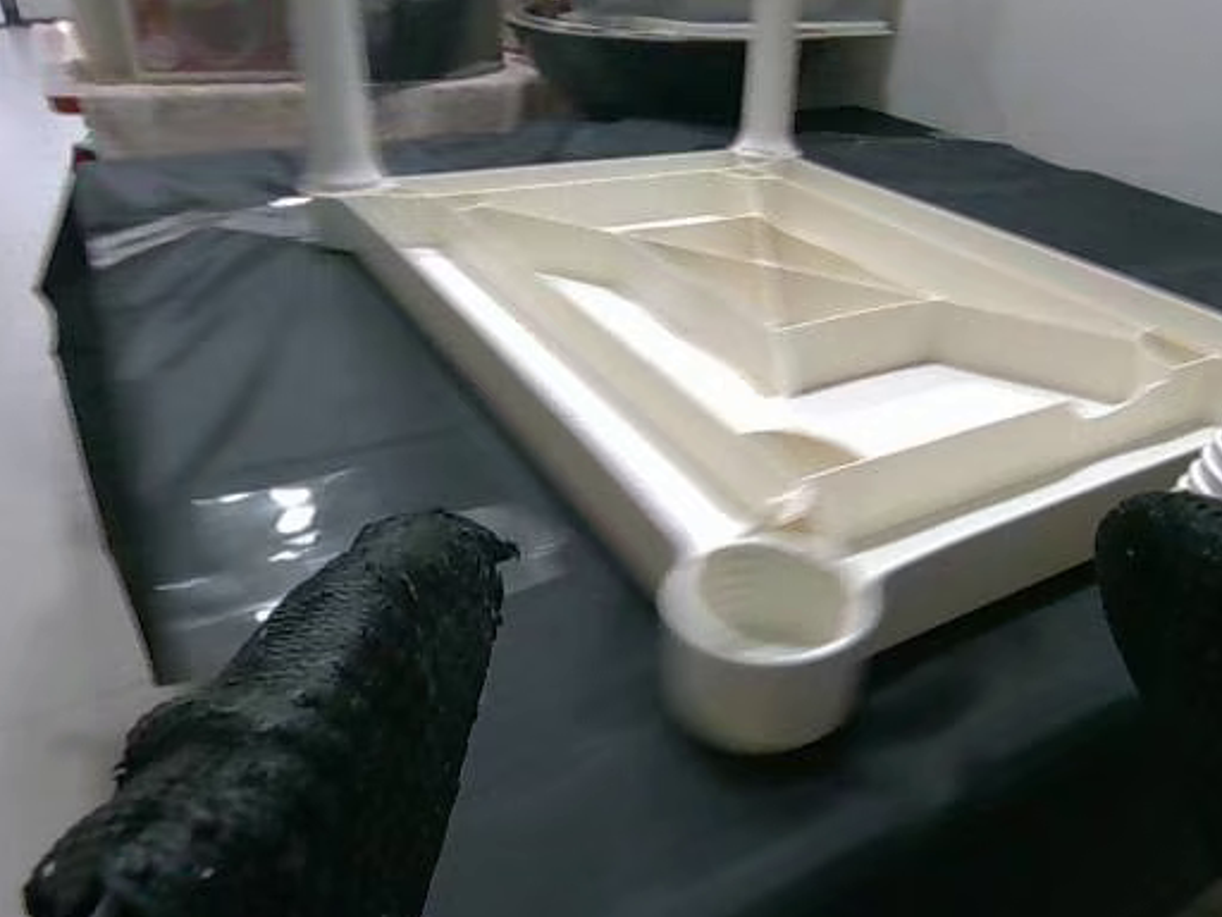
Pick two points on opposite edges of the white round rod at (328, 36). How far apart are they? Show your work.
Physical span ≈ 3.9 cm
Edges: (294, 39), (360, 34)
Span in the image = sqrt((360 - 294)^2 + (39 - 34)^2) = 66 px
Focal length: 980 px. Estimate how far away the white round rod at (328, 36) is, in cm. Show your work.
Depth = focal length * physical span / span in the image = 980 * 3.9 / 66 = 57.9 cm
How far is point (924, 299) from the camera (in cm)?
49.5
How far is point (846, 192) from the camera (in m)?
0.722
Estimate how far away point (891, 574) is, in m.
0.299
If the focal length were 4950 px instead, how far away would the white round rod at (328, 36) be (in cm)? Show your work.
Depth = focal length * physical span / span in the image = 4950 * 3.9 / 66 = 292.5 cm
